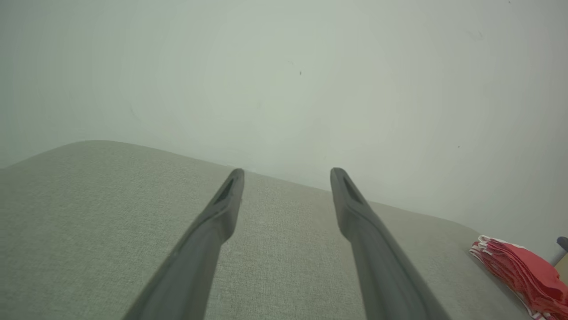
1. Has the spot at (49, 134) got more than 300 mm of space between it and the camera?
Yep.
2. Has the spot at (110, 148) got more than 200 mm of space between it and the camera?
Yep.
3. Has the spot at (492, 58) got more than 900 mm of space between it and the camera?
Nope.
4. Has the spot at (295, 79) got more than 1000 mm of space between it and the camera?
Nope.
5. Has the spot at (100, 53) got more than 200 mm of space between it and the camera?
Yep.
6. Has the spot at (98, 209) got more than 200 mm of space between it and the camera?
Yep.
